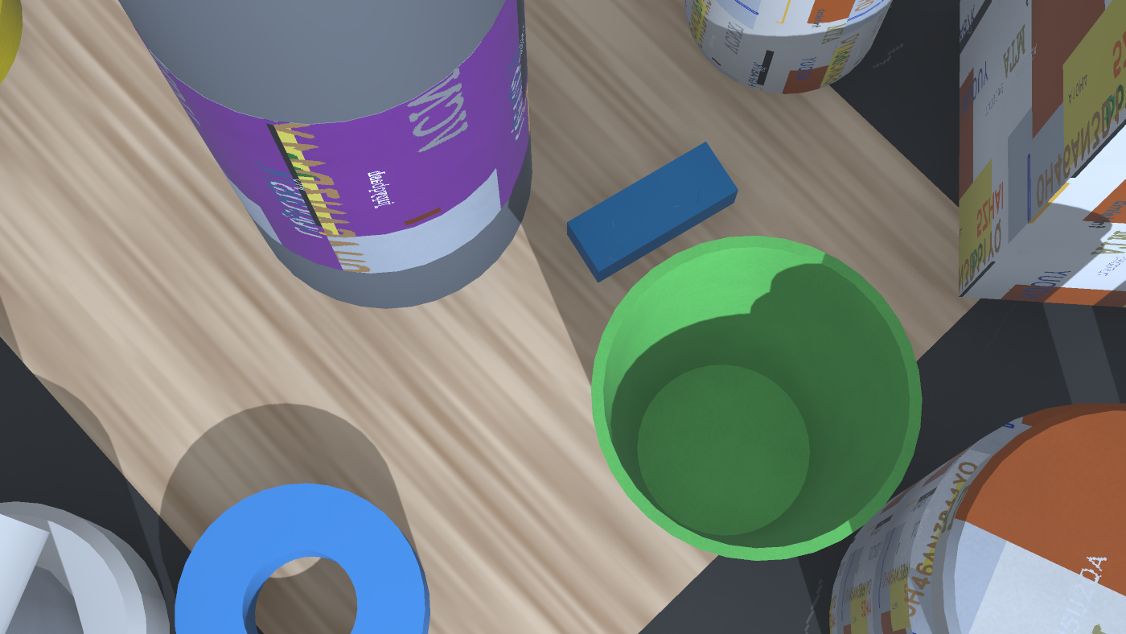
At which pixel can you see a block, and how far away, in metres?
(651, 212), 0.481 metres

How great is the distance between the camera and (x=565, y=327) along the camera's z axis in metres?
0.485

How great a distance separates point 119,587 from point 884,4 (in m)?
0.267

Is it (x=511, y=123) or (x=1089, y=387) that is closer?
(x=511, y=123)

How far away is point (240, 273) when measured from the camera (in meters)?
0.489

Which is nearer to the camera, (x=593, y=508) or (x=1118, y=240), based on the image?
(x=1118, y=240)

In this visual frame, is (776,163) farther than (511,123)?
Yes

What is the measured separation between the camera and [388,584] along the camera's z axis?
44.7 cm

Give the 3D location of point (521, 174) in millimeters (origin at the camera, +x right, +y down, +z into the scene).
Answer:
(-12, -41, 458)

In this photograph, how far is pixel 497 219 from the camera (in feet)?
1.496

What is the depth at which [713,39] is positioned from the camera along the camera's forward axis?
48.4cm

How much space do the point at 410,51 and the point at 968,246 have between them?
0.223 m

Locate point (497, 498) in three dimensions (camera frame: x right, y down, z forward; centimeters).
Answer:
(-1.9, 5.3, 47.2)

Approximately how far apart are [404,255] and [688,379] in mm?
97

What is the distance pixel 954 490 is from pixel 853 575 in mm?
78

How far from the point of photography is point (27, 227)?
492 mm

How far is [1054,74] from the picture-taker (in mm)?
399

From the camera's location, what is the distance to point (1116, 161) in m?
0.368
